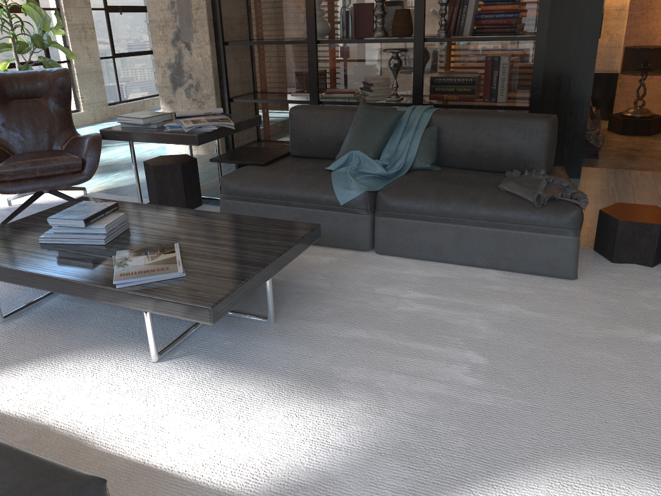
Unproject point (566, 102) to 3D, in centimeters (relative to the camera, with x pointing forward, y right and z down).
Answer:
(429, 177, -109)

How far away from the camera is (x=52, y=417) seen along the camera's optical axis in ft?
6.27

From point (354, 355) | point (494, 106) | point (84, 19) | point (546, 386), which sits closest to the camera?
point (546, 386)

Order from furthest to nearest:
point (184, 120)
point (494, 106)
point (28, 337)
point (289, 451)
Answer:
point (494, 106) > point (184, 120) > point (28, 337) > point (289, 451)

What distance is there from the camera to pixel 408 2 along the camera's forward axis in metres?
5.08

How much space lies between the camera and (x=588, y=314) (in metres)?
2.45

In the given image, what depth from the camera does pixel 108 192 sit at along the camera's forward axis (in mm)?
4525

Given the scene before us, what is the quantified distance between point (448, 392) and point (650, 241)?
5.06 feet

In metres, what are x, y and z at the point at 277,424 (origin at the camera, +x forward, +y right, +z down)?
(1.85, -0.17, 0.57)

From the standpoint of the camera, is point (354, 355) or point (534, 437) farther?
point (354, 355)

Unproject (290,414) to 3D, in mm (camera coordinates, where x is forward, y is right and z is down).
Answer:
(1894, -133, 552)

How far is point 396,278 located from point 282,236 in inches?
25.4

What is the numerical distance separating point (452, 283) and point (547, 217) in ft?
1.78

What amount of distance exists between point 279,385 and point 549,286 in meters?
1.42

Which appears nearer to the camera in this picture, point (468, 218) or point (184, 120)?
point (468, 218)

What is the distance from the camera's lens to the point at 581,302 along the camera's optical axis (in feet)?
8.36

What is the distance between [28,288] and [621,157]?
660 cm

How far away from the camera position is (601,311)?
8.10ft

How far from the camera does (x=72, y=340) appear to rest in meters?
2.37

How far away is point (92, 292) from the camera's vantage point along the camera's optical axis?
7.08 feet

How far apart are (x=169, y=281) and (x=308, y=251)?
1187 millimetres

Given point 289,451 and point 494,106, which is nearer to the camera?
point 289,451

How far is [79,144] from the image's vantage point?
12.7 feet
